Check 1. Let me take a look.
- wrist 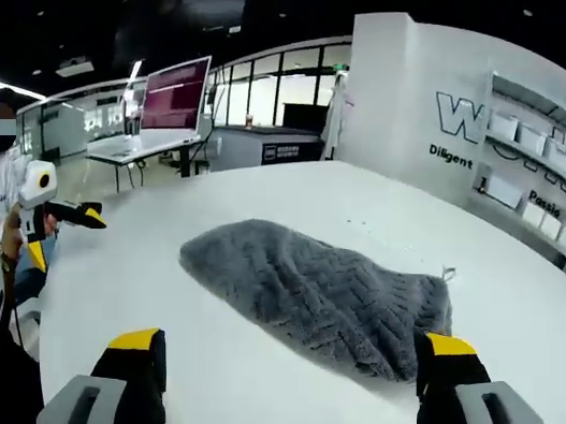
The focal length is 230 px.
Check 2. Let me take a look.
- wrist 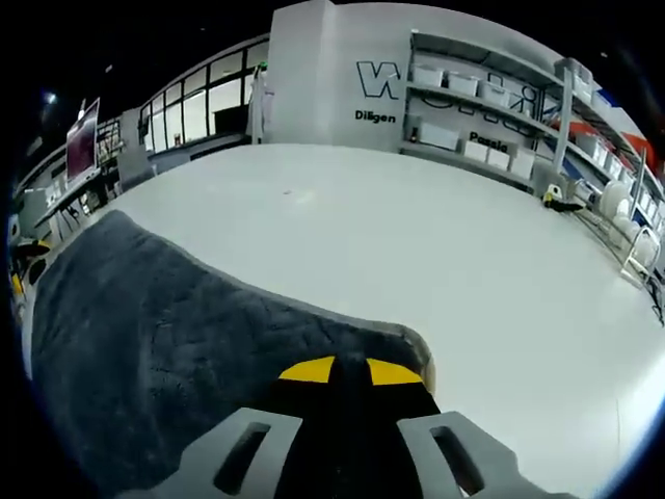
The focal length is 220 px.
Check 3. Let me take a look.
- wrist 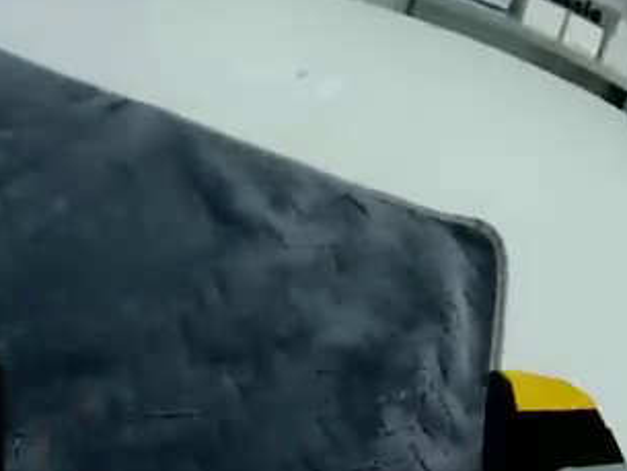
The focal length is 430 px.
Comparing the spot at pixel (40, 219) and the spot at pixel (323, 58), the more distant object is the spot at pixel (323, 58).
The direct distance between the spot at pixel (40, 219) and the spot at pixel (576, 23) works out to 99.1 inches.
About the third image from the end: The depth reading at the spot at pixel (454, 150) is 74.4 inches.
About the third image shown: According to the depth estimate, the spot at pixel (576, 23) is 72.0 inches from the camera.
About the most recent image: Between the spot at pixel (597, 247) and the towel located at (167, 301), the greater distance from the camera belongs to the spot at pixel (597, 247).
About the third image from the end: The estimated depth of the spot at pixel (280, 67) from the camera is 158.6 inches.
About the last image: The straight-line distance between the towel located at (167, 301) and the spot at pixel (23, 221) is 4.3 inches.
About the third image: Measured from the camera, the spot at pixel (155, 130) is 13.1 inches away.
